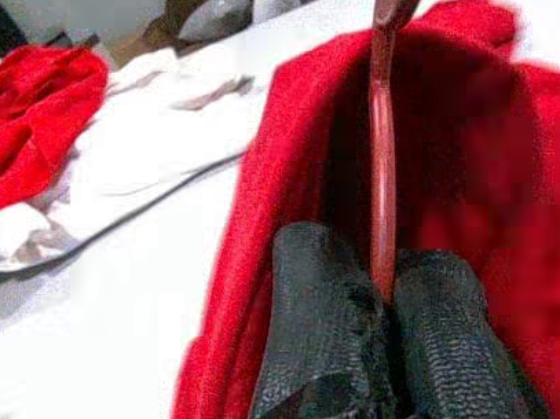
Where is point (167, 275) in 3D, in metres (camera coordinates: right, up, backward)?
(-0.074, -0.044, -0.366)

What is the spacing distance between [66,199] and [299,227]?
1.366 ft

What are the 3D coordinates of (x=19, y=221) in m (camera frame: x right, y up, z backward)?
(-0.192, -0.010, -0.425)

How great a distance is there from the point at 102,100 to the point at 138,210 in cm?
13.5

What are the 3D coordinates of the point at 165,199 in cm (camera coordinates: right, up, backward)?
(-9.2, 0.7, -45.4)

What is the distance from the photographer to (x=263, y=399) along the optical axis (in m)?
0.060

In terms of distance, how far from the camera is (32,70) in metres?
0.550

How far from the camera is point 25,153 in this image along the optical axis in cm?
47.8

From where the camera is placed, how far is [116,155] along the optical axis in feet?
1.539

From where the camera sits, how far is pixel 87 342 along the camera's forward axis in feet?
1.151

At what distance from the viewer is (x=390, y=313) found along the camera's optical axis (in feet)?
0.258

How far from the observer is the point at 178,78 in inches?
21.84

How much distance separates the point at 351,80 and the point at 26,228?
37.6 cm

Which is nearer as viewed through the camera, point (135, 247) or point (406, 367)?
point (406, 367)

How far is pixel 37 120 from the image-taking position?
0.499 meters

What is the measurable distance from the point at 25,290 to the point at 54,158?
0.108 m

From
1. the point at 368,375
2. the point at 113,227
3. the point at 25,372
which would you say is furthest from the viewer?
the point at 113,227

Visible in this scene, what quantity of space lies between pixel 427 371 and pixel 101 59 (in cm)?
54.9

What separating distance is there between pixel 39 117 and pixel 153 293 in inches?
9.15

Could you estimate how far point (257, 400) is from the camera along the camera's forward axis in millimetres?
61

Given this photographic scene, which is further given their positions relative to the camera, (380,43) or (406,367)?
(380,43)

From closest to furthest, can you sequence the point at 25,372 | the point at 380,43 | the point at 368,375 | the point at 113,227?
the point at 368,375, the point at 380,43, the point at 25,372, the point at 113,227

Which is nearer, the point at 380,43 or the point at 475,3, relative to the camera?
the point at 380,43
